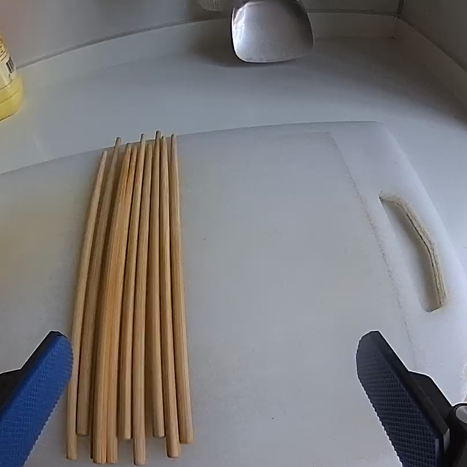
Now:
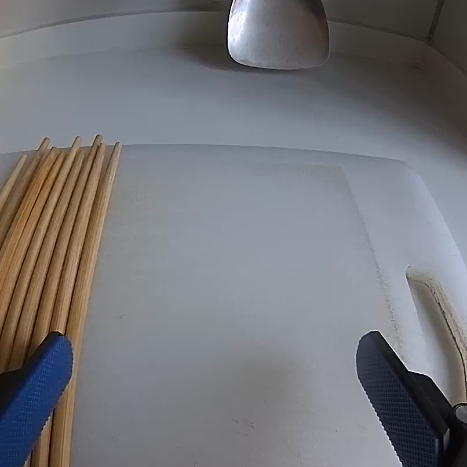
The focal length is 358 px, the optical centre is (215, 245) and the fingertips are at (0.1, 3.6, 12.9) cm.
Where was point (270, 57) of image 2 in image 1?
[268, 53]
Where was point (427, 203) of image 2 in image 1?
[397, 149]
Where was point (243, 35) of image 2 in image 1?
[245, 39]
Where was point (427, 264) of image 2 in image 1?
[396, 189]
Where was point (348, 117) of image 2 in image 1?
[334, 92]
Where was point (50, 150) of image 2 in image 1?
[126, 146]
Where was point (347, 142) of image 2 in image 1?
[335, 113]
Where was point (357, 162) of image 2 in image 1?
[343, 126]
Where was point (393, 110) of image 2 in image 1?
[370, 81]
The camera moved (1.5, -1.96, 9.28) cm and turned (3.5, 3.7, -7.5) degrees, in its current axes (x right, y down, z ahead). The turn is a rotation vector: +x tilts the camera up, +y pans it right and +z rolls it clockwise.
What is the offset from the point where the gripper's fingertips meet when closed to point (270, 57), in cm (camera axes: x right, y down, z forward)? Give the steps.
In image 1: (268, 53)
Lens distortion: too large to triangulate
Depth by eye ≈ 28.5 cm
Right of the camera ≈ 4.9 cm
Down from the camera ≈ -16.7 cm
Offset = (right, down, depth) - fingertips = (4.9, -16.7, 28.5) - (0.1, 3.6, 12.9) = (4.8, -20.3, 15.6) cm
Between the fingers? no
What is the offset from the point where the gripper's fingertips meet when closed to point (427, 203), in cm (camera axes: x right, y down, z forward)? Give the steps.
In image 1: (397, 149)
Lens distortion: large, but it mostly cancels out here
Corrected for the turn = (397, 149) rotated by (-3.5, -3.7, 7.5) degrees = (376, 196)
Disparity in x = 376 - 427 = -51 px
Pixels from centre = 376 - 215 = 161 px
Depth = (focal length * move right - pixels from centre * move ahead) / disparity = (358 * 1.5 - 161 * 9.28) / (-51) = (537 - 1494.08) / (-51) = -957.08 / (-51) = 18.8 cm
Right of the camera ≈ 12.9 cm
Down from the camera ≈ -2.5 cm
Offset = (right, down, depth) - fingertips = (12.9, -2.5, 18.8) - (0.1, 3.6, 12.9) = (12.8, -6.1, 5.9) cm
Between the fingers? no
